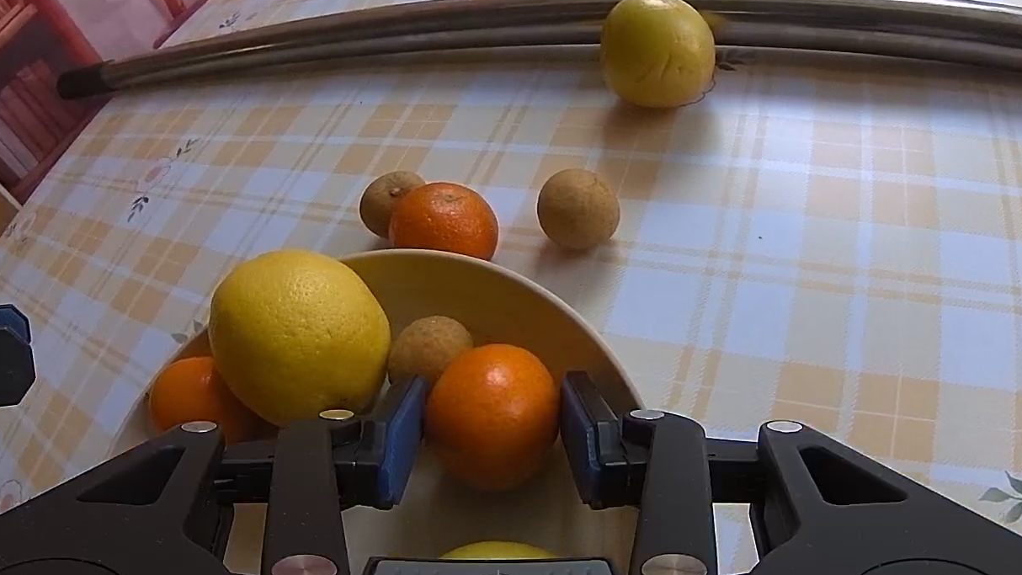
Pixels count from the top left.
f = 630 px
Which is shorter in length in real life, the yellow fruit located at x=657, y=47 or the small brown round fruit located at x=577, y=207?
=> the small brown round fruit
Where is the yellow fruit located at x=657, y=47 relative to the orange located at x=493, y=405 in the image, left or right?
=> right
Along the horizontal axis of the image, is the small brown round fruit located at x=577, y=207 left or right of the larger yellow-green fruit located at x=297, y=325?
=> right
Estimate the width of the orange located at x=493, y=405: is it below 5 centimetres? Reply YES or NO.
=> YES
